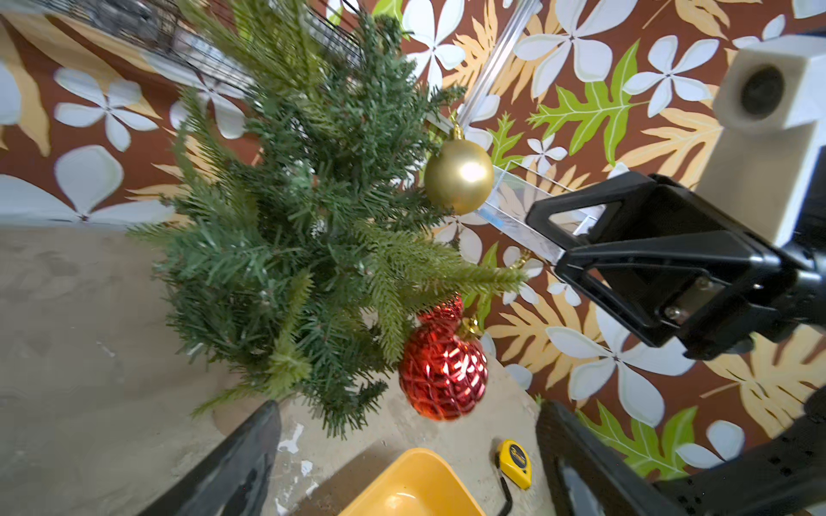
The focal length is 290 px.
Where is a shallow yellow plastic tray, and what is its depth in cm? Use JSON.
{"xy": [417, 488], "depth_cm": 35.5}
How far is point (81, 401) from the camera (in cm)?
27.1
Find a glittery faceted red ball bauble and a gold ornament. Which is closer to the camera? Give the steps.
Glittery faceted red ball bauble: at (443, 368), depth ≈ 17.8 cm
Gold ornament: at (460, 169), depth ≈ 22.0 cm
Comparison: 17.8 < 22.0
Answer: glittery faceted red ball bauble
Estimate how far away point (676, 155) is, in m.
0.579
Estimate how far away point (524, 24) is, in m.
0.774
